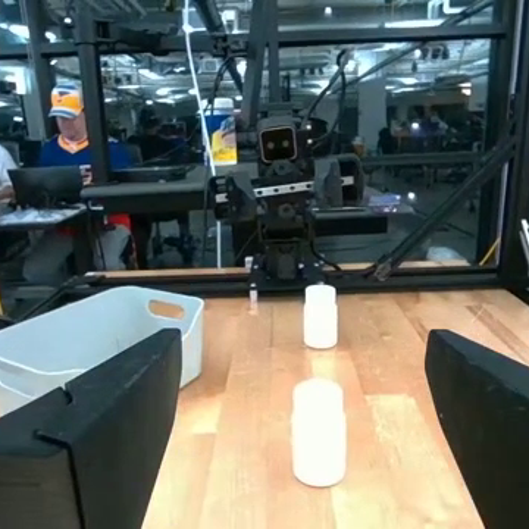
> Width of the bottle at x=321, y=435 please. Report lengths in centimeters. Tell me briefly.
The estimated width of the bottle at x=321, y=435 is 3.9 cm.
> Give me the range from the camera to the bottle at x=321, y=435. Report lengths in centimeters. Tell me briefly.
The camera is separated from the bottle at x=321, y=435 by 33.8 cm.
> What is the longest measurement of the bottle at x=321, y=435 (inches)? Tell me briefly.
In real life, the bottle at x=321, y=435 is about 3.1 in long.
